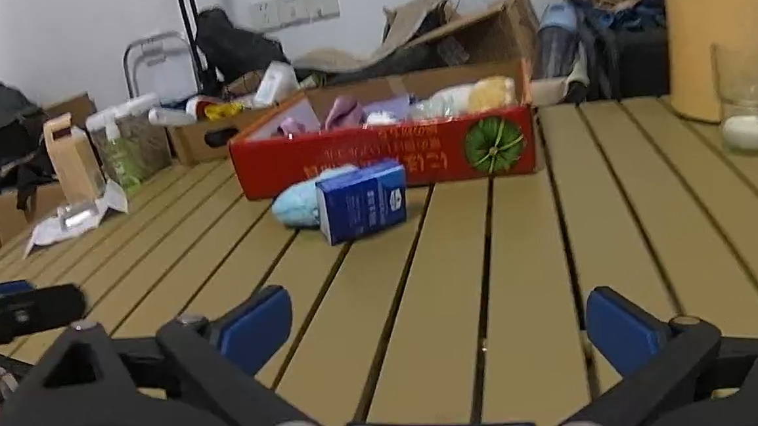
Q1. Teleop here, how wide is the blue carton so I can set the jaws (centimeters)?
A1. 7.5 centimeters.

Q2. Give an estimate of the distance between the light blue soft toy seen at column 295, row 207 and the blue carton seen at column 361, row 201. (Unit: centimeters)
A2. 7.1 centimeters.

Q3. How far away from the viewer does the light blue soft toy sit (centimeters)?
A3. 42.4 centimeters.

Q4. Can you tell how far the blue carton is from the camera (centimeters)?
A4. 39.6 centimeters.

